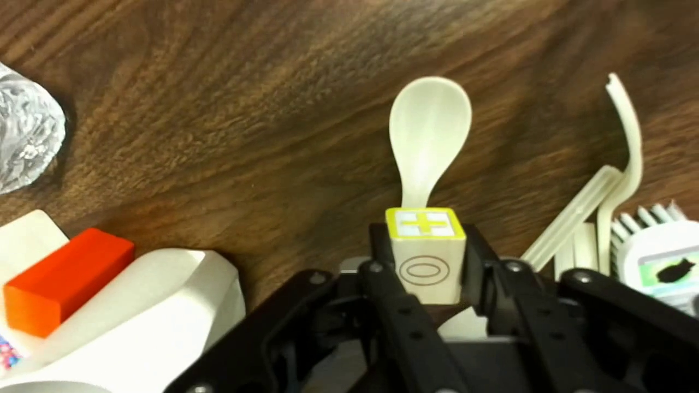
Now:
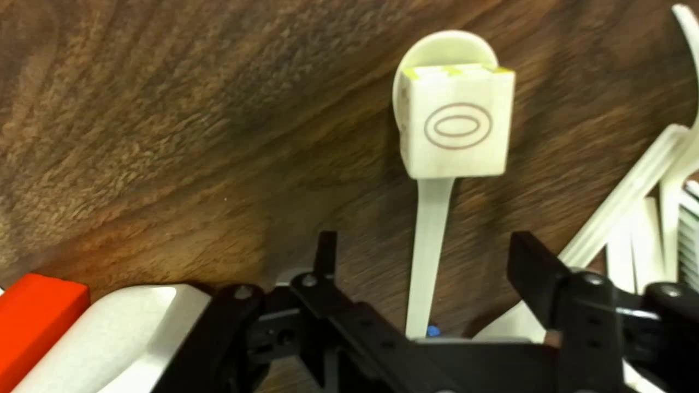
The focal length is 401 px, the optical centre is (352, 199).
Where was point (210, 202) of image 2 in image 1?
[240, 186]
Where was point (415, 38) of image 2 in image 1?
[409, 78]
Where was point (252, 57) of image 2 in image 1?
[286, 79]
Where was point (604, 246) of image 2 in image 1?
[552, 257]
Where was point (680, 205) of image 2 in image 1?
[611, 230]
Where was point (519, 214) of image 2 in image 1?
[485, 224]
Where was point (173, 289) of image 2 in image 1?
[203, 253]
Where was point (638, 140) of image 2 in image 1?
[581, 174]
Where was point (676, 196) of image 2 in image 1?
[608, 223]
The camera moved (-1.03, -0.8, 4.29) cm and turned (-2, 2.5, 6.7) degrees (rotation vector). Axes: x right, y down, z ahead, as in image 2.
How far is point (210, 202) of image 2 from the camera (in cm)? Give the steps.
Match in image 1: (240, 186)
Lens distortion: small
Corrected for the turn = (240, 186) rotated by (2, -2.5, -6.7) degrees = (219, 186)
Parallax in y = 186 - 202 = -16 px
Pixels from centre = 186 - 199 = -13 px
Depth = (focal length × move down - pixels from centre × move ahead) / parallax = (401 × (-0.8) - (-13) × 4.29) / (-16) = (-320.8 - (-55.77)) / (-16) = -265.03 / (-16) = 16.6 cm
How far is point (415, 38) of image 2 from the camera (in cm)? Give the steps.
Match in image 1: (409, 78)
Lens distortion: small
Corrected for the turn = (409, 78) rotated by (2, -2.5, -6.7) degrees = (376, 58)
Parallax in x = 376 - 415 = -39 px
Pixels from centre = 376 - 352 = 24 px
Depth = (focal length × move right - pixels from centre × move ahead) / parallax = (401 × (-1.03) - 24 × 4.29) / (-39) = (-413.03 - 102.96) / (-39) = -515.99 / (-39) = 13.2 cm
